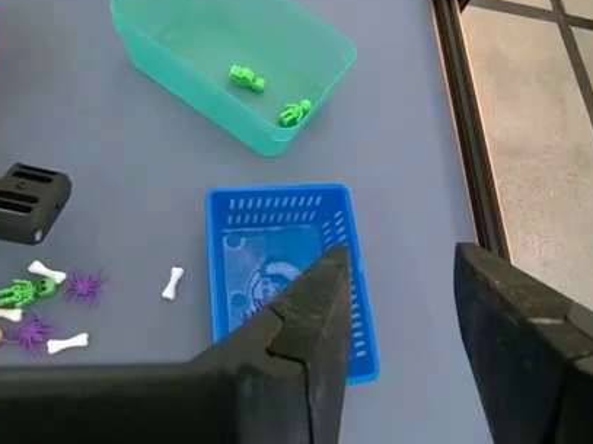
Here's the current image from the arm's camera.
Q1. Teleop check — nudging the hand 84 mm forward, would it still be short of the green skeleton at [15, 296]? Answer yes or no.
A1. Yes.

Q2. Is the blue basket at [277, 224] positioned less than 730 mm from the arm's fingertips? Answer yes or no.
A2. Yes.

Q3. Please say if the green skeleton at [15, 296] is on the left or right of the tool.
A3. Left.

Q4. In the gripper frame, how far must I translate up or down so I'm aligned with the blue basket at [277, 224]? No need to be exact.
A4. 116 mm down.

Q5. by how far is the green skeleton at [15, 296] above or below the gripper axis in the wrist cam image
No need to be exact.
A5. 127 mm down.

